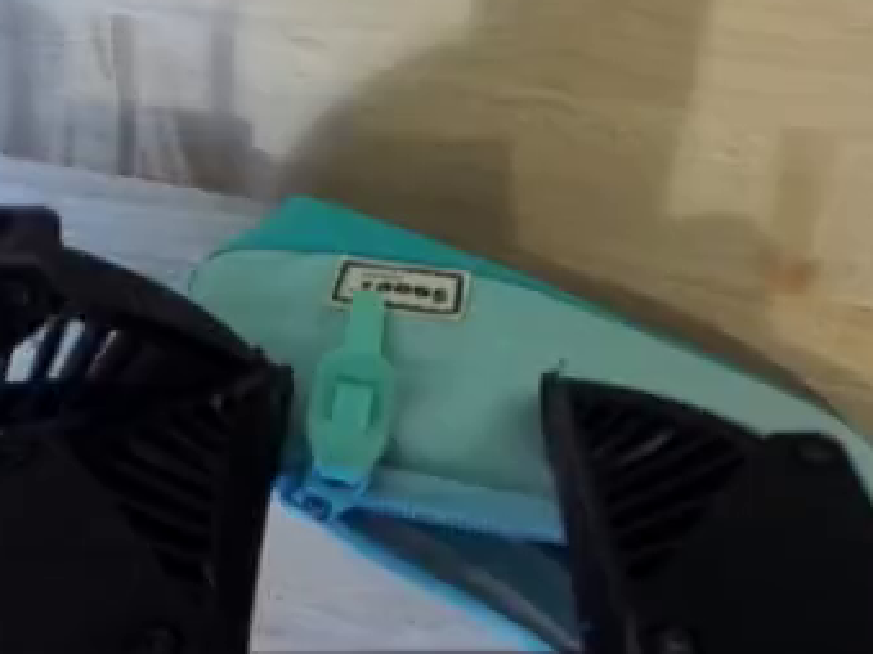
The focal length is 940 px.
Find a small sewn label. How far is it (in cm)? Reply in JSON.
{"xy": [395, 287], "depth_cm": 23.6}
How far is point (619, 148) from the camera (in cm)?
26.1
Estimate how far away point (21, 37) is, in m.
0.27
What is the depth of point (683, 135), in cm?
25.9
